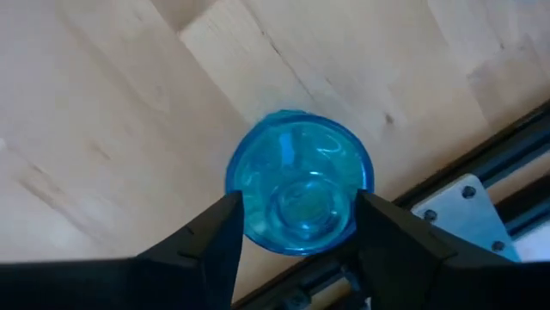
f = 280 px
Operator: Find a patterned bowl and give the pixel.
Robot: I'd need a view that shows the patterned bowl, and this one doesn't.
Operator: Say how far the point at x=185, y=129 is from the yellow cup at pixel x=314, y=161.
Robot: No yellow cup in view, so I can't say.
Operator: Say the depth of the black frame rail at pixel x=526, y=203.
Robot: about 20.4 cm
